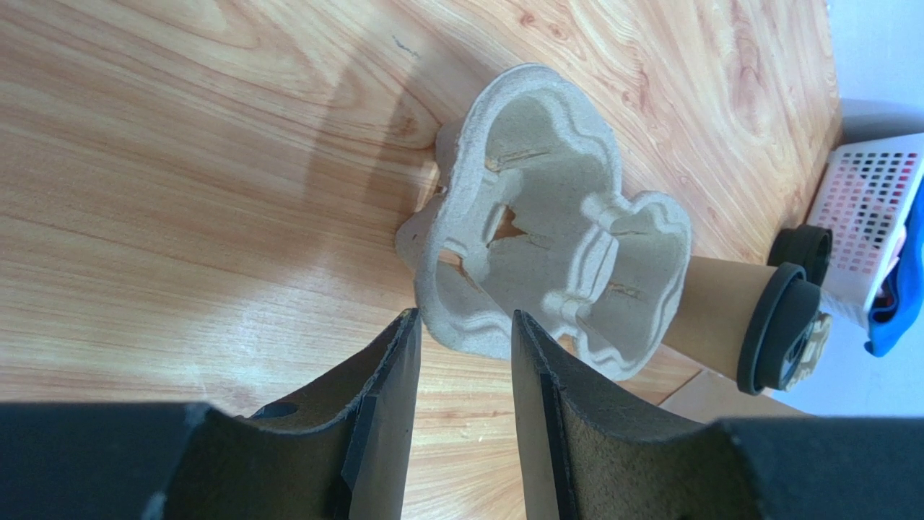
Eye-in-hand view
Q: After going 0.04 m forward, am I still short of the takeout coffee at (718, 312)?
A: yes
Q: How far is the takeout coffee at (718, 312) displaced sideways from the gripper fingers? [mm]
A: 157 mm to the right
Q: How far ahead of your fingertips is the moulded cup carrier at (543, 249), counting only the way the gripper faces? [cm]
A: ~5.7 cm
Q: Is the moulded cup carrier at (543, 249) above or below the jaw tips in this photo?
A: above
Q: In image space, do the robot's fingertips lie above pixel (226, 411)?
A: yes
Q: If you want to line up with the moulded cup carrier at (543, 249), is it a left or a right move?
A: right
